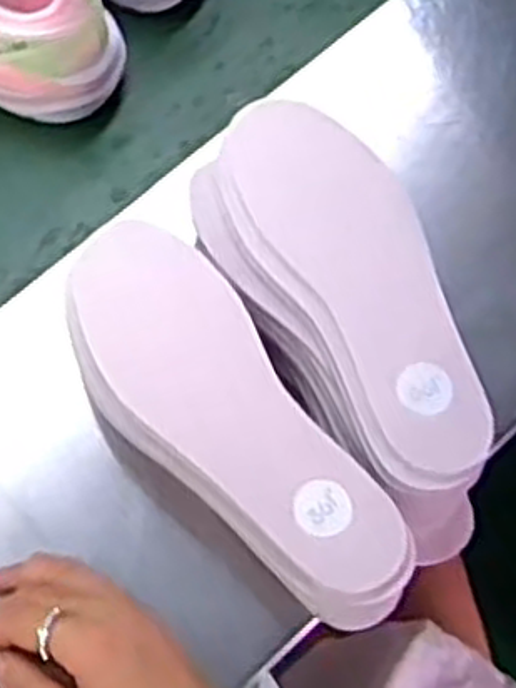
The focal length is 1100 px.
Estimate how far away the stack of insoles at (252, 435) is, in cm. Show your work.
Opposite edges: (90, 242), (379, 624)
True size ~ 22.8 cm
Size in pixels = sqrt((379 - 90)**2 + (624 - 242)**2) = 479 px
Depth = focal length * true size / size in pixels = 1100 * 22.8 / 479 = 52.4 cm
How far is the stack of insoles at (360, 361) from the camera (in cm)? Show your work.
Opposite edges: (228, 129), (474, 522)
True size ~ 23.2 cm
Size in pixels = sqrt((474 - 228)**2 + (522 - 129)**2) = 464 px
Depth = focal length * true size / size in pixels = 1100 * 23.2 / 464 = 55.0 cm
